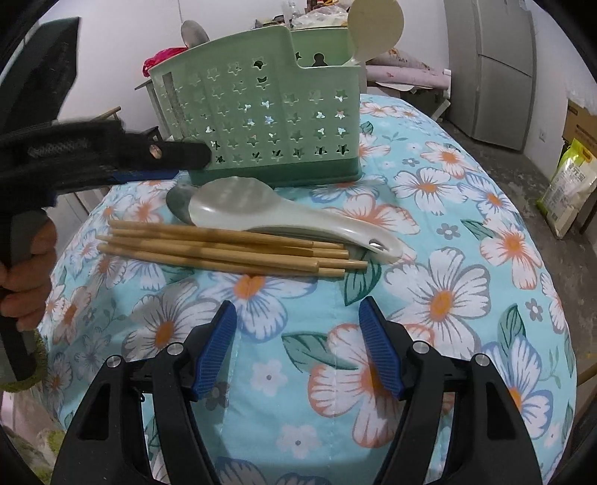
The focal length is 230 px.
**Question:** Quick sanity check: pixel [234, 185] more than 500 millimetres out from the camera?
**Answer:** No.

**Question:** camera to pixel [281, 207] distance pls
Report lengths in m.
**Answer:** 0.167 metres.

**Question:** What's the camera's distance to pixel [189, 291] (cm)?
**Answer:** 13.6 centimetres.

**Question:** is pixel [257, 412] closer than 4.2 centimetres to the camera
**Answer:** No.

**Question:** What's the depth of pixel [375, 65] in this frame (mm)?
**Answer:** 1354 millimetres.

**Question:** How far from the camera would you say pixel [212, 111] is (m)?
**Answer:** 0.155 metres.

